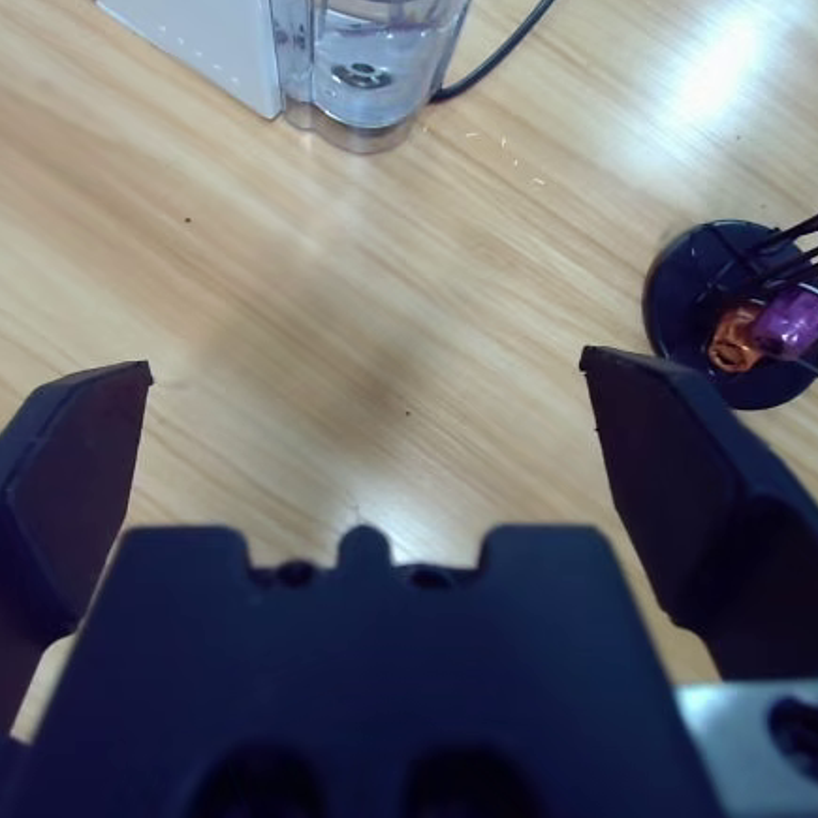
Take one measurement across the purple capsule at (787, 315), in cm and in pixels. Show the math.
Real size: about 2.6 cm
Edges: (772, 300), (815, 343)
Apparent size = sqrt((815 - 772)^2 + (343 - 300)^2) = 61 px
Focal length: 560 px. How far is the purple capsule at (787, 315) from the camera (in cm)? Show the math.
Distance = focal length * real size / apparent size = 560 * 2.6 / 61 = 23.9 cm
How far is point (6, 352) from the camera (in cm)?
29.2
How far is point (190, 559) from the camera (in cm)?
5.5
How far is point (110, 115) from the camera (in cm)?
31.3
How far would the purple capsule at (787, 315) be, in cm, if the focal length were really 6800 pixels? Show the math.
Distance = focal length * real size / apparent size = 6800 * 2.6 / 61 = 289.8 cm
